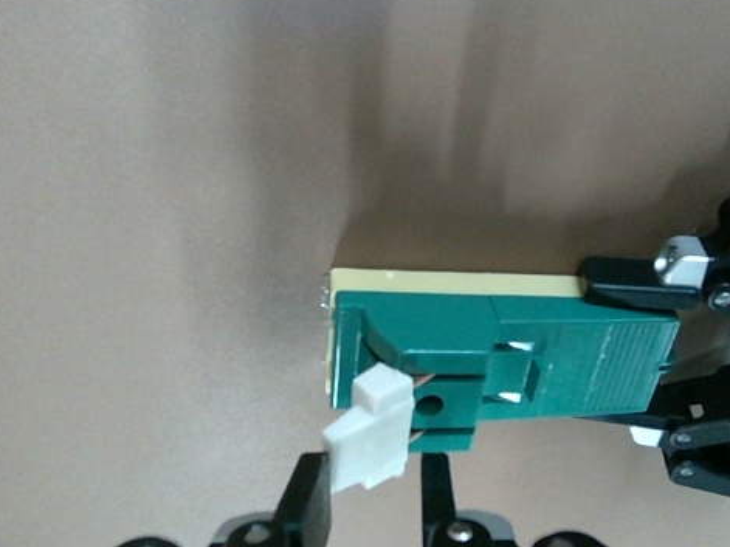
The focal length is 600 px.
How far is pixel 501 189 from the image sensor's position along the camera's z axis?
0.199m

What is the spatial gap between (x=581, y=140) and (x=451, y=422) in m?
0.101

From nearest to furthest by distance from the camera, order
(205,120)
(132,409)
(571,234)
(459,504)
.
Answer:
(205,120) → (571,234) → (132,409) → (459,504)

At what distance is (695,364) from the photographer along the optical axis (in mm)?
243

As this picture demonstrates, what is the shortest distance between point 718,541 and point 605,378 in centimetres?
18.2

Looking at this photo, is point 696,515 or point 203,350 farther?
point 696,515

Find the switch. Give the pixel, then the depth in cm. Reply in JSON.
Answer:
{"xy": [535, 368], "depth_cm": 19.6}

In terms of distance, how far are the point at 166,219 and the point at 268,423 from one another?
0.093 metres

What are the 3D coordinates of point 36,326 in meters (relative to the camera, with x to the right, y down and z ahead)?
(-0.112, 0.018, 0.214)

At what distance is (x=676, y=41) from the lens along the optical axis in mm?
177

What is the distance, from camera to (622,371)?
20.5cm

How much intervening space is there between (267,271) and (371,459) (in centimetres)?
7.7

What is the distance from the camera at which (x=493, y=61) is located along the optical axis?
0.178m

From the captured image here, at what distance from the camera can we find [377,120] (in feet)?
0.607

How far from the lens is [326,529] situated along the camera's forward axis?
0.155 metres

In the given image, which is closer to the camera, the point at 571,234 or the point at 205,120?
the point at 205,120

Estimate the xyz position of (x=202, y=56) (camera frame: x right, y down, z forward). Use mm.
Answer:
(-46, -61, 174)

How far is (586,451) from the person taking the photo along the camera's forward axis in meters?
0.264
